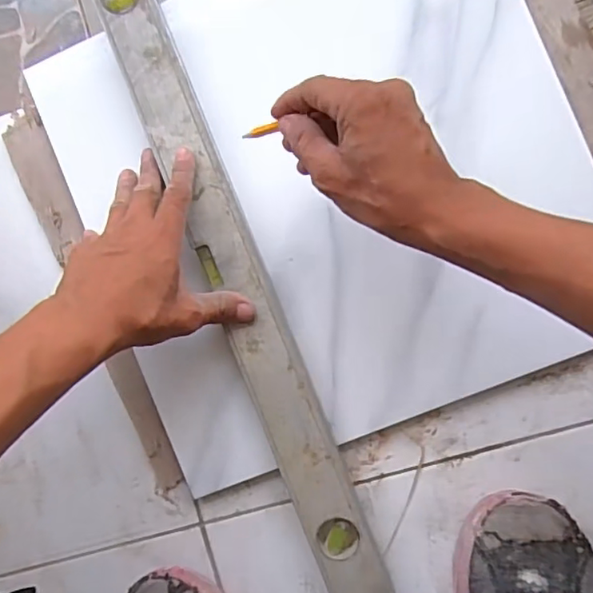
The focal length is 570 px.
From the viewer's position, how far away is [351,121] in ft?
1.08

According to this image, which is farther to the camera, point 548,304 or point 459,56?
point 459,56

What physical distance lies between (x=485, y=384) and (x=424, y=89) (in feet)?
0.79

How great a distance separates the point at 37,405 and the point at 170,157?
231 mm

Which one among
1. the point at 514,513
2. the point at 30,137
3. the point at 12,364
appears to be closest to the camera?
the point at 12,364

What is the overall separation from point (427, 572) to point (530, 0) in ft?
1.53

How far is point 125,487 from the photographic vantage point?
1.614 feet

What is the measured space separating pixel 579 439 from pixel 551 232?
0.789 feet

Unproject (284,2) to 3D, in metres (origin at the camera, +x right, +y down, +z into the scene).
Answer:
(-0.010, -0.243, 0.477)

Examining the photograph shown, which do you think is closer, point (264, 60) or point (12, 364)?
point (12, 364)

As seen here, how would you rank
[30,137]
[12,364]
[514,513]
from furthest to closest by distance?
[30,137], [514,513], [12,364]

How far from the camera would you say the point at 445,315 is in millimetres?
463

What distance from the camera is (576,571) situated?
43.2cm

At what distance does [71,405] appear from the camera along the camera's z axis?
0.49 m

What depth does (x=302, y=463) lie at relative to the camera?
0.45m

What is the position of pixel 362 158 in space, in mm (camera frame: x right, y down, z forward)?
(37, -78, 327)

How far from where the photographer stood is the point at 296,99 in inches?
14.39

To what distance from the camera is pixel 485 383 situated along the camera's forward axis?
1.537 ft

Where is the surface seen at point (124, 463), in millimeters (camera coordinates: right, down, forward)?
(-152, 148, 491)

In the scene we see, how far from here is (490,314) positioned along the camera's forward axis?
0.46 meters

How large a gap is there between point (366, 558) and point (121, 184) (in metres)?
0.36
